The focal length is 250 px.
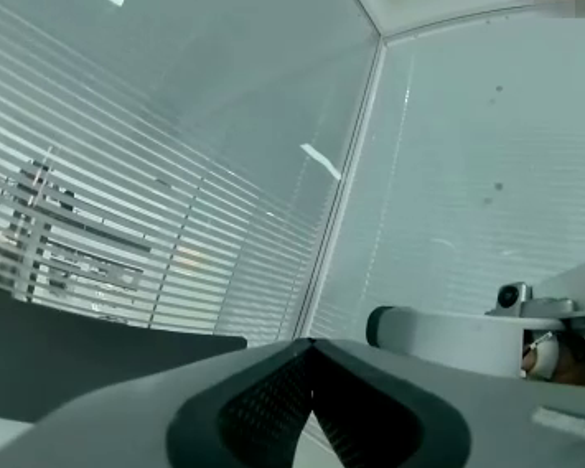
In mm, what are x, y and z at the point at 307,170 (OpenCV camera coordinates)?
(44, -194, 738)

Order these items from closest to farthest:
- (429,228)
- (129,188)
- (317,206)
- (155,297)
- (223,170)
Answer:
1. (129,188)
2. (155,297)
3. (223,170)
4. (429,228)
5. (317,206)

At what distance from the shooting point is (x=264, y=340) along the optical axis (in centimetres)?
71.3

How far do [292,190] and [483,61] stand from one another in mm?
802

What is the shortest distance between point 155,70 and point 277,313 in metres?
0.691

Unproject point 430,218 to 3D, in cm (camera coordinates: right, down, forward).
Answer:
(37.9, -4.1, 62.1)

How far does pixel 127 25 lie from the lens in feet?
1.108

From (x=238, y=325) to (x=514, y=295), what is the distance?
61.9 cm

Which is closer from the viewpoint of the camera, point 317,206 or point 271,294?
point 271,294

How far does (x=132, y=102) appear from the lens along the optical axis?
39.1 centimetres

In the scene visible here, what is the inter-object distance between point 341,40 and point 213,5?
526mm

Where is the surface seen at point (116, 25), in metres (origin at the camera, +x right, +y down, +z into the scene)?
(-0.338, -0.380, 0.324)

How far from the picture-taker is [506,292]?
0.143 meters

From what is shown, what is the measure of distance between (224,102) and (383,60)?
829mm

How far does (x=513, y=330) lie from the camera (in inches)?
3.24

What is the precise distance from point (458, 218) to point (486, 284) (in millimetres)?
185

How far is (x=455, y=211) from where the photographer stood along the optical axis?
57.8cm

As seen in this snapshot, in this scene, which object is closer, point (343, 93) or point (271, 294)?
point (271, 294)

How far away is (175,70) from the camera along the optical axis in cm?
43.0

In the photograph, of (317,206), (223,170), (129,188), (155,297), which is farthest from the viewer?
(317,206)

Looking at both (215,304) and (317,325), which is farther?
(317,325)

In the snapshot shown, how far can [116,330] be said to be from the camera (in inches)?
15.41

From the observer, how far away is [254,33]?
20.90 inches
